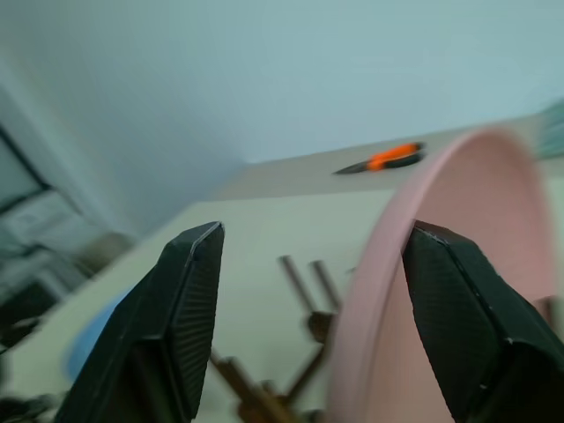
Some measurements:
1. How far into the scene is the surface at (x=339, y=351), counting from the camera in inches?
3.3
2. Quick one: the surface at (x=166, y=248) or the surface at (x=439, y=154), which is farther out from the camera?
surface at (x=439, y=154)
3. From where this photo was taken, how far away is the surface at (x=454, y=263) in inches?
2.8
4. Say the depth of the surface at (x=208, y=101). Give it in inches.
35.0
5. Depth to the surface at (x=359, y=397), please. Give it in inches.
3.1
6. I want to know how far the surface at (x=330, y=410) is from the camera. Give it in inches.
3.1
7. The surface at (x=166, y=248) to the surface at (x=339, y=351), how far in inches?
1.9
